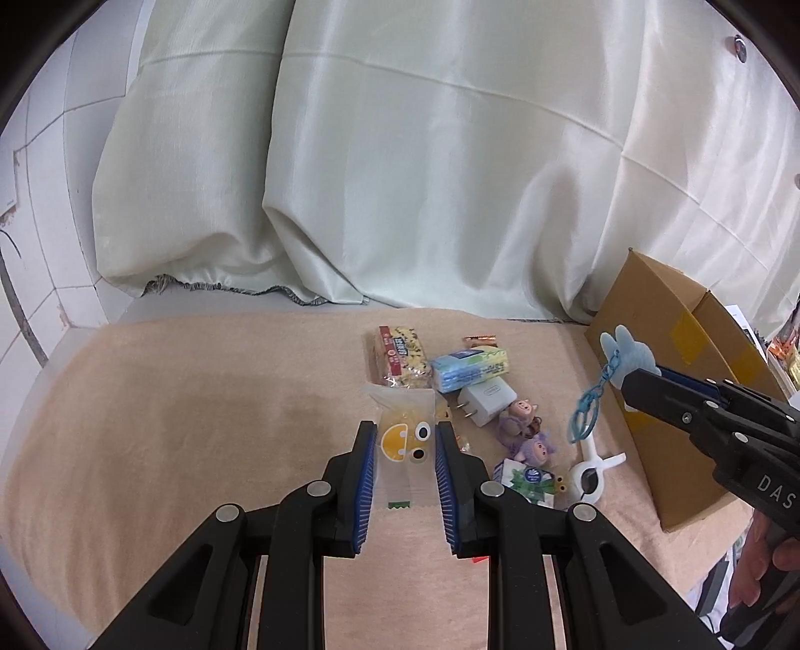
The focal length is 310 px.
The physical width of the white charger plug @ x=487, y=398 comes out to 5.2cm.
